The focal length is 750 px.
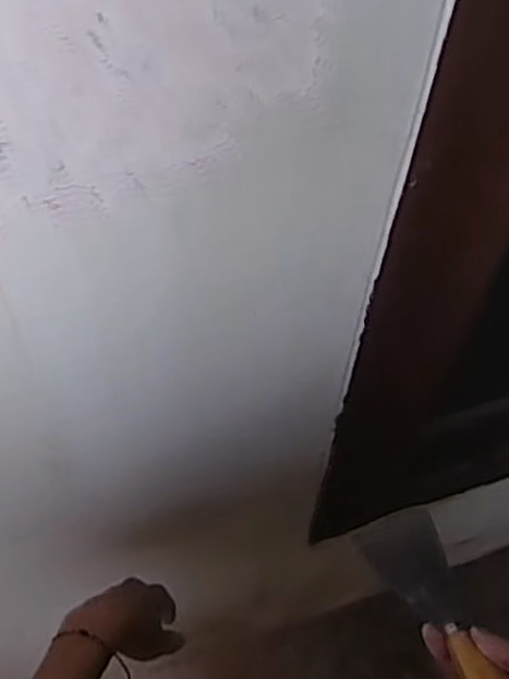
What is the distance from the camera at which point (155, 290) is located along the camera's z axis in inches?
18.75

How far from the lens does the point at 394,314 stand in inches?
23.41

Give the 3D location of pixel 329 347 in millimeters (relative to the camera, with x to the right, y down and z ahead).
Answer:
(62, 6, 626)

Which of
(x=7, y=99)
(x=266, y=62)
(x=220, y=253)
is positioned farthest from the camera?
(x=220, y=253)

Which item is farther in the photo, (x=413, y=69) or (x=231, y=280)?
(x=231, y=280)

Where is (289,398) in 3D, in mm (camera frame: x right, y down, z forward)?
(32, 54, 688)

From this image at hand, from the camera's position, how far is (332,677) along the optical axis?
1426 millimetres

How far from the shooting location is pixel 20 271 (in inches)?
16.62

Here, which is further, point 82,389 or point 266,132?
point 82,389

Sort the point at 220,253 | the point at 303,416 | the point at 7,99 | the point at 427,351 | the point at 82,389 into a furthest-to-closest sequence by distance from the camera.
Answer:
the point at 303,416 → the point at 427,351 → the point at 82,389 → the point at 220,253 → the point at 7,99

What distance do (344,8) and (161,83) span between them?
0.303 ft

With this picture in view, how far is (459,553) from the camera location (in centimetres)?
159.4

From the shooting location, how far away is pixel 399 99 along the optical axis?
1.378ft

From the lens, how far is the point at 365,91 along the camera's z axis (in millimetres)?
403

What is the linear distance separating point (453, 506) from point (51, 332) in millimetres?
1321

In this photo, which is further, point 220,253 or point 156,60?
point 220,253

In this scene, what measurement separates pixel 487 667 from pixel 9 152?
0.42 metres

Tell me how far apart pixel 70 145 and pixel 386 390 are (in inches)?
17.16

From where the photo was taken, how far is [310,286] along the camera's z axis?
54.2cm

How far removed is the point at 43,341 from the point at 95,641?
24.2 cm

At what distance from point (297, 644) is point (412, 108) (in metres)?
1.24

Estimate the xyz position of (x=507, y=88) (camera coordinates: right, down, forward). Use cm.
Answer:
(14.5, -14.4, 43.9)

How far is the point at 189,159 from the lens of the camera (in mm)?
399
